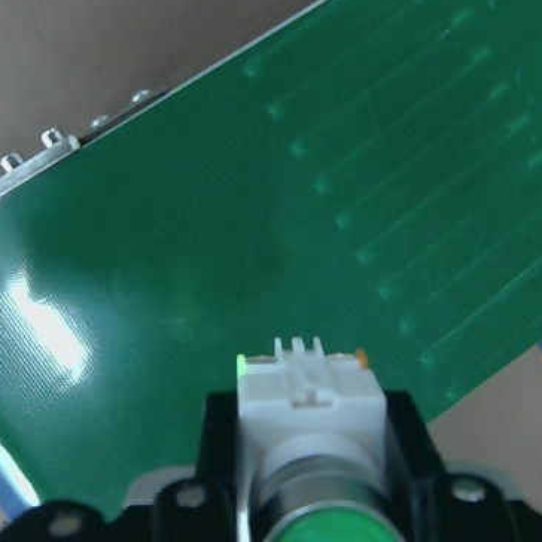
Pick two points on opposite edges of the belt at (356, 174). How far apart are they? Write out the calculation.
Actual size: about 14.9 cm
Opposite edges: (274, 32), (479, 383)
Size in the image = sqrt((479 - 274)^2 + (383 - 32)^2) = 406 px
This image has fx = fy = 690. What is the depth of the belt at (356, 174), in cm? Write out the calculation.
Distance from the camera = focal length * actual size / size in the image = 690 * 14.9 / 406 = 25.3 cm
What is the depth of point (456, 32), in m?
0.248
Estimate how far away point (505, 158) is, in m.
0.255
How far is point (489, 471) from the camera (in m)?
0.338
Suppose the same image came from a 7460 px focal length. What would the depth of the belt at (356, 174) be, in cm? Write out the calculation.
Distance from the camera = focal length * actual size / size in the image = 7460 * 14.9 / 406 = 273.8 cm
